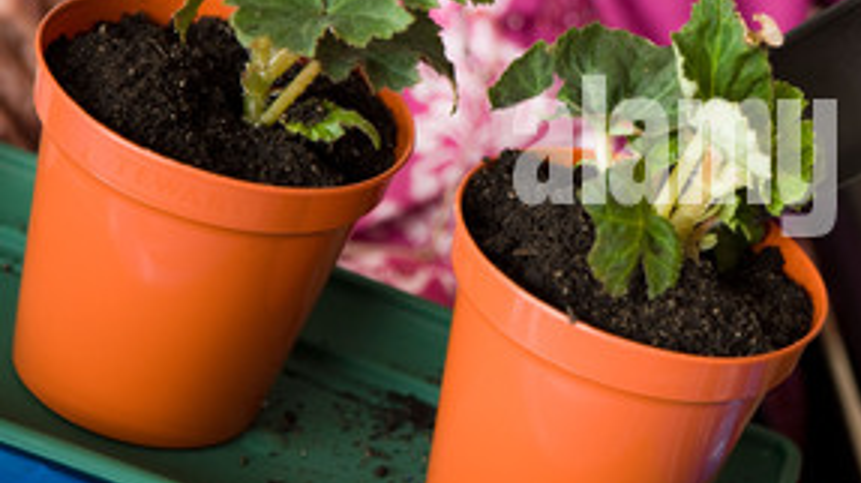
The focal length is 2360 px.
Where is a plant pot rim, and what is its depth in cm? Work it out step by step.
Position in the image: (172, 172)
Edges: (34, 49), (349, 220)
Span in the image = sqrt((349 - 34)^2 + (220 - 49)^2) = 358 px
Physical span: about 11.4 cm
Distance from the camera = focal length * physical span / span in the image = 2360 * 11.4 / 358 = 75.2 cm
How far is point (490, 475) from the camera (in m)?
0.772
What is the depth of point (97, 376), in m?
0.787
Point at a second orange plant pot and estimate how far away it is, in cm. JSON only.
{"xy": [166, 265], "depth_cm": 76.6}
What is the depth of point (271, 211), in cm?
75.3
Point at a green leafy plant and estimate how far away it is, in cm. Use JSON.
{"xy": [319, 10], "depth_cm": 73.8}
